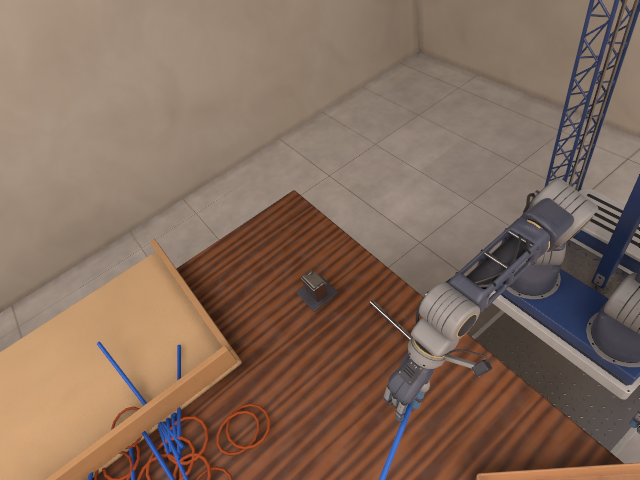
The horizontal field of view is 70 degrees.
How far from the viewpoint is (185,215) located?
294.5 cm

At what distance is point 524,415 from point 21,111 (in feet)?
8.167

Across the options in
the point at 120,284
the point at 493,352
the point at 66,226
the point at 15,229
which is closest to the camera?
the point at 120,284

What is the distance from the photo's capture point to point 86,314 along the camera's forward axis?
156.5 centimetres

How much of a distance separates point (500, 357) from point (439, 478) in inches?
33.07

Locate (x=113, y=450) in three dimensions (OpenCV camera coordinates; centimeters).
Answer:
(-54.8, 55.9, 120.4)

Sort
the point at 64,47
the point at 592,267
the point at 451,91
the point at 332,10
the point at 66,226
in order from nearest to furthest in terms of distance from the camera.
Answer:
the point at 592,267 < the point at 64,47 < the point at 66,226 < the point at 332,10 < the point at 451,91

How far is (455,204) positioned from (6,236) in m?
2.496

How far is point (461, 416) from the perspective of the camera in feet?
3.717

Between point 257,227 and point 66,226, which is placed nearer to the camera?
point 257,227

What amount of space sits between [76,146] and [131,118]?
32.8cm

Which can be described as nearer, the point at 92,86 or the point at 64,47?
the point at 64,47

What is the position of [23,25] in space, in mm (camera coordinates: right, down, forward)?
(-1337, -967, 2044)

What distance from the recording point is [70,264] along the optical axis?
9.250ft

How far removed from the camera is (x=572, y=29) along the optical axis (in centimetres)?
255.4

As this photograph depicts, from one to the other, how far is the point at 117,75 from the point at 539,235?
92.15 inches

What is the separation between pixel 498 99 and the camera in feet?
10.085

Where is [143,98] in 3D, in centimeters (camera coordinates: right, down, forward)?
(-98.9, -79.3, 254.1)

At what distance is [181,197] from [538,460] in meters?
2.588

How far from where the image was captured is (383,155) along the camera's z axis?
2.940 metres

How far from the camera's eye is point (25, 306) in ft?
8.877

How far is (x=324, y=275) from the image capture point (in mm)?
1494

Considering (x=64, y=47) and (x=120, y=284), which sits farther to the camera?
(x=64, y=47)
